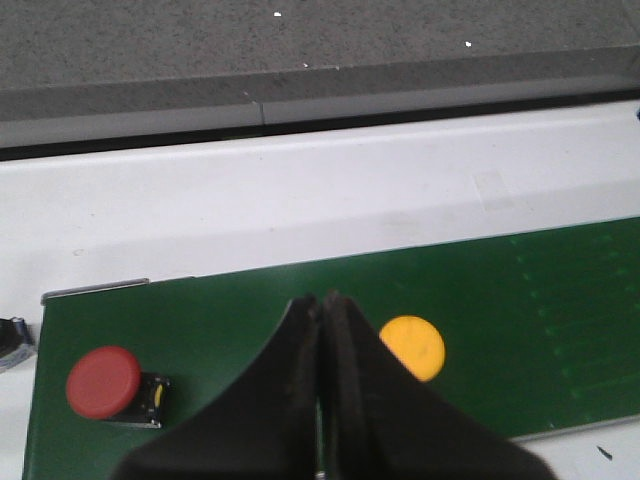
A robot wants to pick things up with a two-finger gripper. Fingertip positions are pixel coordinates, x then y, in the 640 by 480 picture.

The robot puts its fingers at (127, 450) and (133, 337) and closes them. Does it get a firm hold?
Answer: Yes

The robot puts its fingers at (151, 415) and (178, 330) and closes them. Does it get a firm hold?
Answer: No

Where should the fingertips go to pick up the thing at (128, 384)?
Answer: [[89, 440], [154, 346]]

